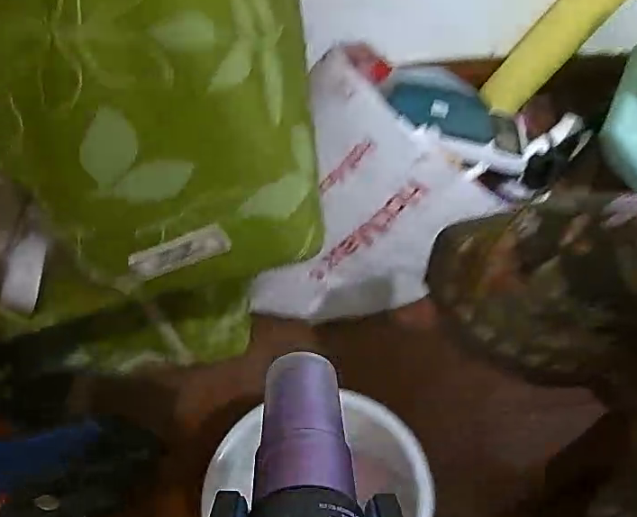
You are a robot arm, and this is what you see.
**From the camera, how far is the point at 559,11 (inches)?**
Roughly 26.0 inches from the viewpoint.

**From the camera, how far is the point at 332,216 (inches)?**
Roughly 23.1 inches from the viewpoint.

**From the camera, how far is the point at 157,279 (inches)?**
Roughly 13.2 inches from the viewpoint.

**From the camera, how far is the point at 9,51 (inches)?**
Roughly 7.4 inches from the viewpoint.

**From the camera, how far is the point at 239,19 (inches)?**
Roughly 9.5 inches from the viewpoint.

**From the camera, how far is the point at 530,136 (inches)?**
Roughly 29.4 inches from the viewpoint.

